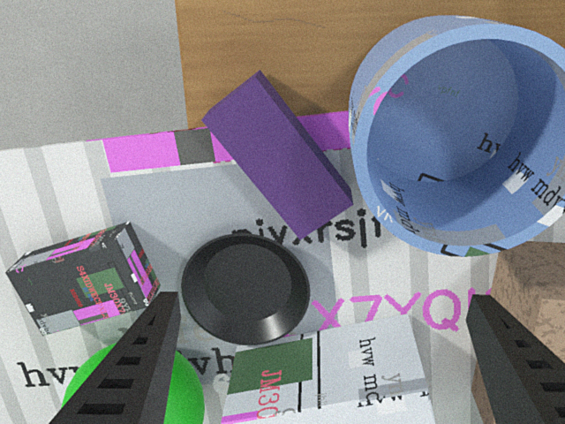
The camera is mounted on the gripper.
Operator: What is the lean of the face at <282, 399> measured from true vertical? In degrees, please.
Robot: 0°.
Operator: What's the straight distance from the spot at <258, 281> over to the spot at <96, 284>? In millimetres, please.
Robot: 75 millimetres.
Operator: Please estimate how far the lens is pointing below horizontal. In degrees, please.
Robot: 67°.
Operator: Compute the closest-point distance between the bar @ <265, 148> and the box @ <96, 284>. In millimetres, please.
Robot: 65 millimetres.
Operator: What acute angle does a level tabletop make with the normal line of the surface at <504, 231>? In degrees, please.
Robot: 0°.
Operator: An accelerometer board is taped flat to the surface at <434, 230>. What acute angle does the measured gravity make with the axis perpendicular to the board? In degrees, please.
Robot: 90°.
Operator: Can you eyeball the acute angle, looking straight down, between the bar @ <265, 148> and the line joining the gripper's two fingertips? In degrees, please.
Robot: 52°.
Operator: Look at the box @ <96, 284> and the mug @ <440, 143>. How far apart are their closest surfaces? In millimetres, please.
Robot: 111 millimetres.
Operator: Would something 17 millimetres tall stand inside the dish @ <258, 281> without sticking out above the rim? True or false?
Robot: False.
